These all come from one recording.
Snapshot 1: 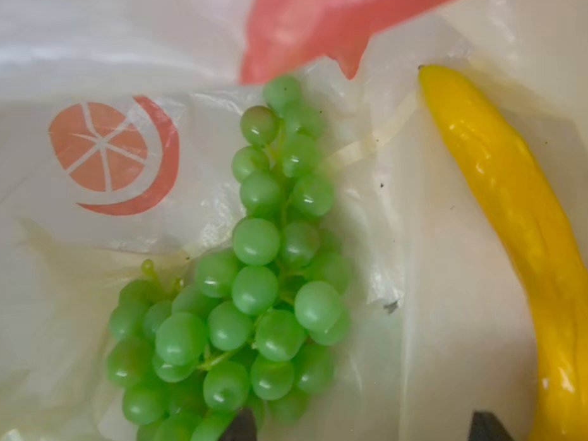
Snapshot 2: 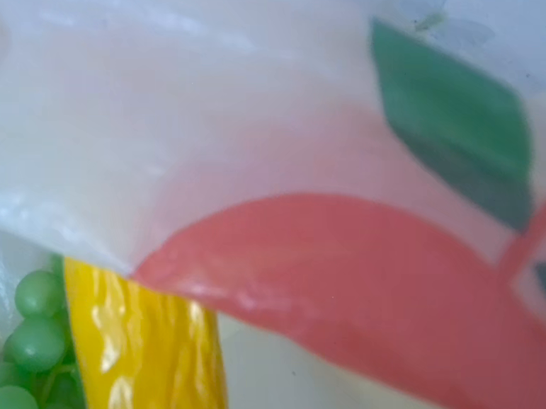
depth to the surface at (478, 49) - 24.7cm.
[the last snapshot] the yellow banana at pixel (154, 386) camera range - 6.8cm.
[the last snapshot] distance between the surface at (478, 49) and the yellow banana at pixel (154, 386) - 22.7cm.
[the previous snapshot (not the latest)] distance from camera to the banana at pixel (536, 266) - 14.6cm.
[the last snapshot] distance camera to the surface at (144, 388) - 6.8cm.
